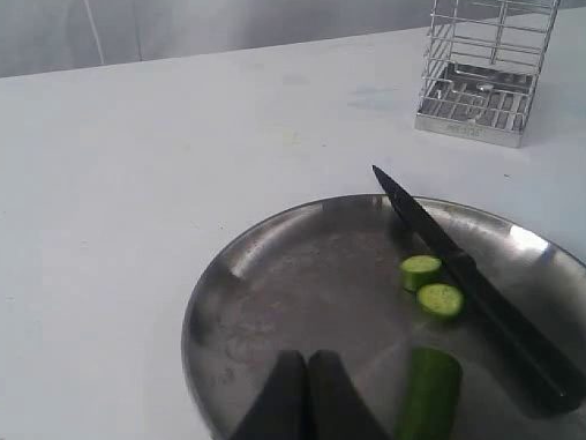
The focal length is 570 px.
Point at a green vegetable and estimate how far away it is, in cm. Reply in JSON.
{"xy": [435, 373], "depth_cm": 29.3}
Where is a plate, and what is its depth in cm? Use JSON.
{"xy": [307, 283], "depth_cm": 36.9}
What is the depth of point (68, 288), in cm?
36.6
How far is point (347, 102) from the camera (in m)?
0.611
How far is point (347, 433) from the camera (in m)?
0.084
